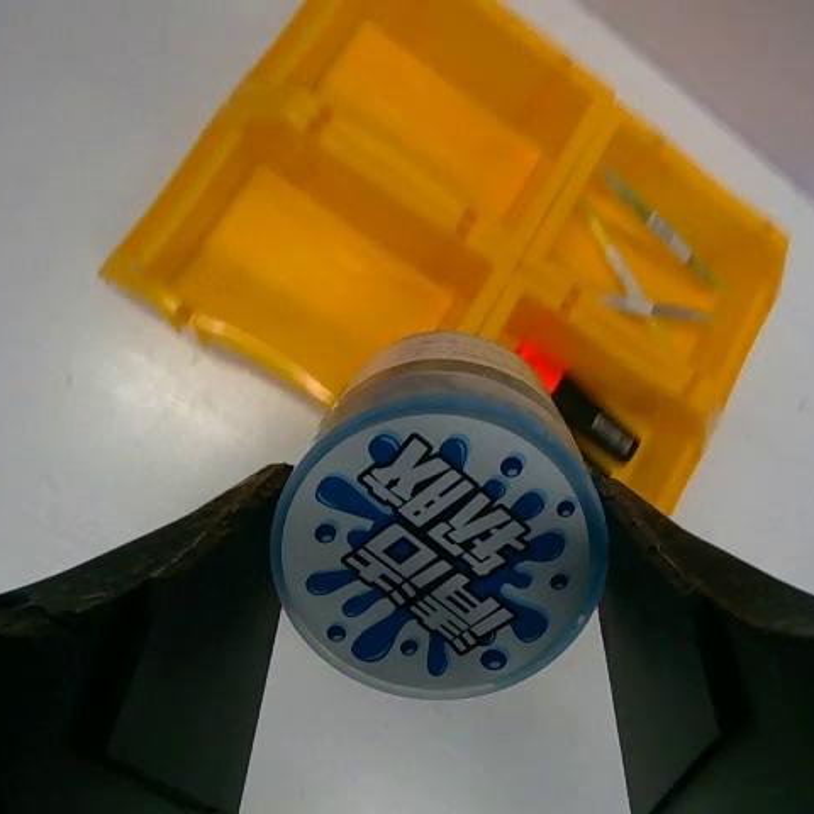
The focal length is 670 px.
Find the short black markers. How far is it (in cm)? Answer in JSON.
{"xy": [580, 409], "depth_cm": 42.7}
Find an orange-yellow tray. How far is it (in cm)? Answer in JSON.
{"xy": [302, 273], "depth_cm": 39.6}
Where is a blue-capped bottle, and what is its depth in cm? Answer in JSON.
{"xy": [440, 568], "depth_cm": 12.4}
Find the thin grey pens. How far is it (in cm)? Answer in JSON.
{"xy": [667, 234], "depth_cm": 42.9}
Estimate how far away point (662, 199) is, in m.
0.420
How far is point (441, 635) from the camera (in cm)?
12.8
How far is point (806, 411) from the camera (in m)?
0.501
